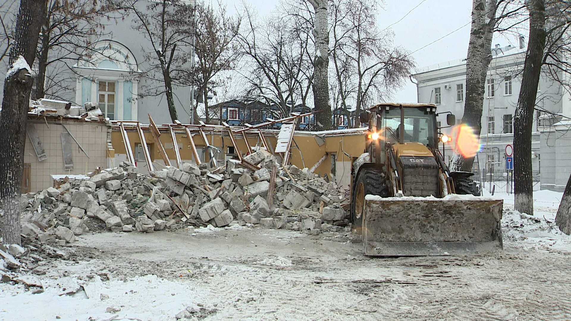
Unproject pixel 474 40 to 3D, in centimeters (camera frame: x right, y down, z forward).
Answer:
(465, -295, 1224)

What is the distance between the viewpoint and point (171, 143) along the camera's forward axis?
19.2 m

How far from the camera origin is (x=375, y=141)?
10.6m

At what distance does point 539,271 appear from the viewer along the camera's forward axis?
716 cm

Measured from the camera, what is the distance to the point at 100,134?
17078 mm

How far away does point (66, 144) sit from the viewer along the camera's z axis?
16.4m

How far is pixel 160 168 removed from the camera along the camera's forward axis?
18938 millimetres

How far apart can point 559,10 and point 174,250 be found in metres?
9.51

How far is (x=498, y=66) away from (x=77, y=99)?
3130 cm

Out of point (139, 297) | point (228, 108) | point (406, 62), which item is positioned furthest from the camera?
point (228, 108)

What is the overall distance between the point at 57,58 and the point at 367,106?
18015 mm

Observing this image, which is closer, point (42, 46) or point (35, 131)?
point (35, 131)

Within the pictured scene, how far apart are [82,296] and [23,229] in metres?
3.72

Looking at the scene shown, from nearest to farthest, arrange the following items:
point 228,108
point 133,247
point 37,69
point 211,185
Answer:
1. point 133,247
2. point 211,185
3. point 37,69
4. point 228,108

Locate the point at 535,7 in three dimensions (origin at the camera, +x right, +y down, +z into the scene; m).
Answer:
(5.58, -3.42, 11.12)

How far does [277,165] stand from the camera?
15320 millimetres

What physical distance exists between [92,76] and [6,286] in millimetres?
20712

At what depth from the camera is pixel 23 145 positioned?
7629mm

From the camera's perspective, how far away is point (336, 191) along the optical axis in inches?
594

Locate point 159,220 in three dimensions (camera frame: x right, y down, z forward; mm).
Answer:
(-3019, 1451, 11930)

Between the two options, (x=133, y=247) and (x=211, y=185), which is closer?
(x=133, y=247)

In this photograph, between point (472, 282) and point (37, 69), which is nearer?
point (472, 282)

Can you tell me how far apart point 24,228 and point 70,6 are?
1127 cm
